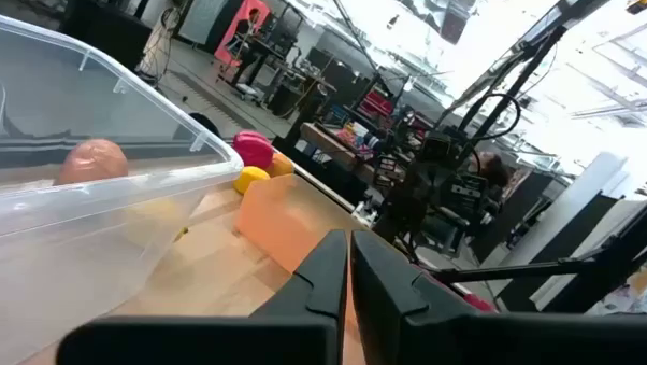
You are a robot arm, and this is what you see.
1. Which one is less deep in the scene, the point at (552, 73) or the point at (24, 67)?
the point at (24, 67)
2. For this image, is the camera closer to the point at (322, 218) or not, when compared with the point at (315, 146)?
yes
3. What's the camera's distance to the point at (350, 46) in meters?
approx. 5.11 m
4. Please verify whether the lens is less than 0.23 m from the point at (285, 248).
no
